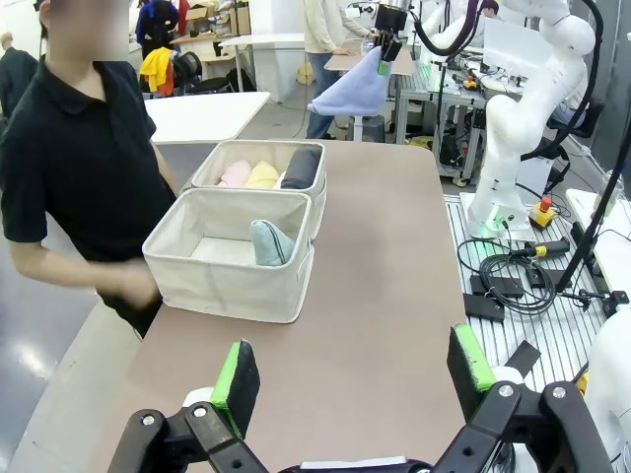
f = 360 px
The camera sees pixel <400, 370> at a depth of 56 centimeters.
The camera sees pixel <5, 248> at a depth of 216 centimeters.
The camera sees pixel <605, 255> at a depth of 82 centimeters.
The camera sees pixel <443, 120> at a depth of 260 centimeters.
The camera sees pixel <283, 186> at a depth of 75 centimeters.
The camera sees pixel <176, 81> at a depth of 347 centimeters.
